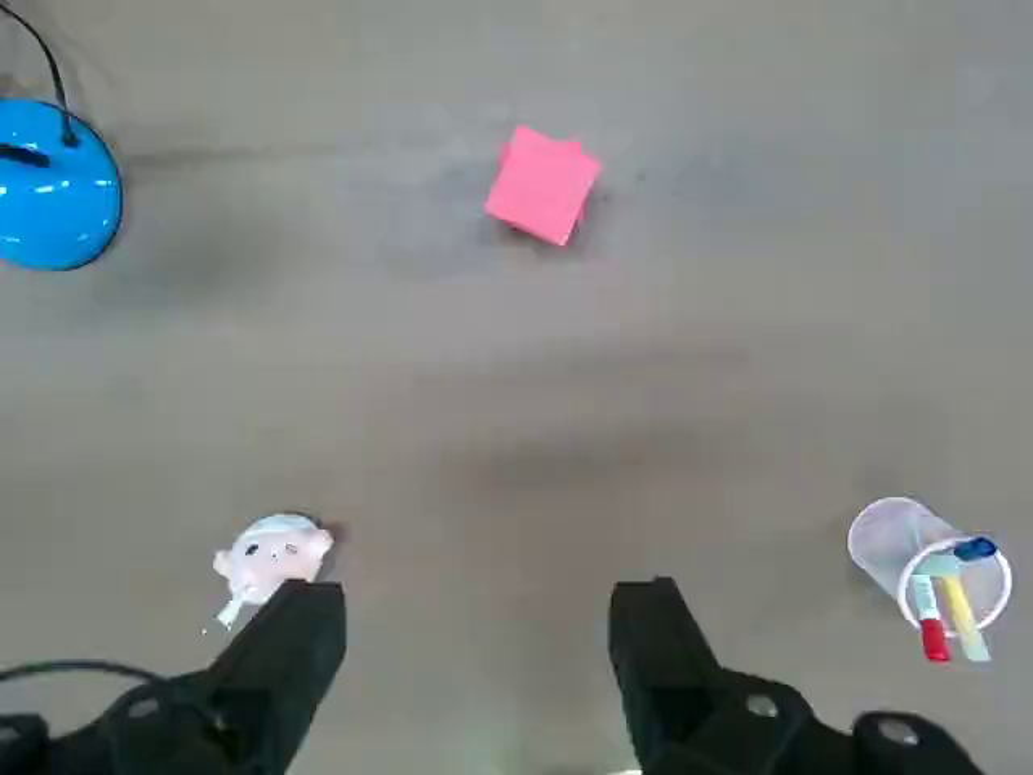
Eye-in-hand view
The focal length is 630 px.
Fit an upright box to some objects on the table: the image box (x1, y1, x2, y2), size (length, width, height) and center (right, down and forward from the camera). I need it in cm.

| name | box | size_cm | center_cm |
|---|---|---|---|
| small white doll | [213, 513, 332, 630] | [9.5, 6.3, 8.4] | [-21.8, 14.8, 56.6] |

